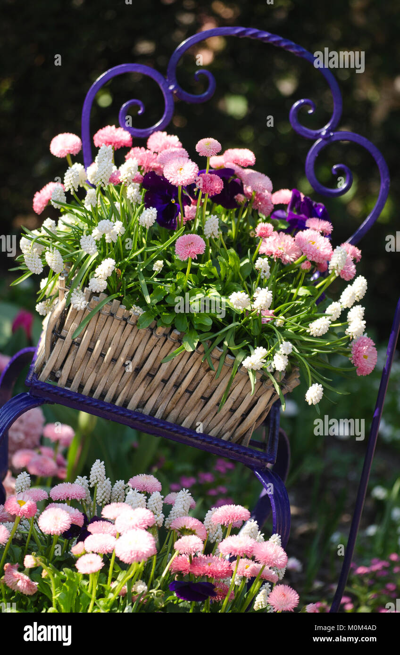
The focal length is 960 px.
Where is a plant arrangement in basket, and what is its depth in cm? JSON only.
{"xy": [203, 257], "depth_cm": 103.9}
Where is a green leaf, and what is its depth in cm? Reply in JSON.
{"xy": [92, 314], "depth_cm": 98.0}
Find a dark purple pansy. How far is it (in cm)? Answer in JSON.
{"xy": [162, 199], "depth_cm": 101.6}
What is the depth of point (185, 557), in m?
0.966
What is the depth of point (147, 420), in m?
1.011
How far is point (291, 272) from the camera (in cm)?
108.8
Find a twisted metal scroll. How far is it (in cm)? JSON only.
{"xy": [294, 110], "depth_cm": 116.6}
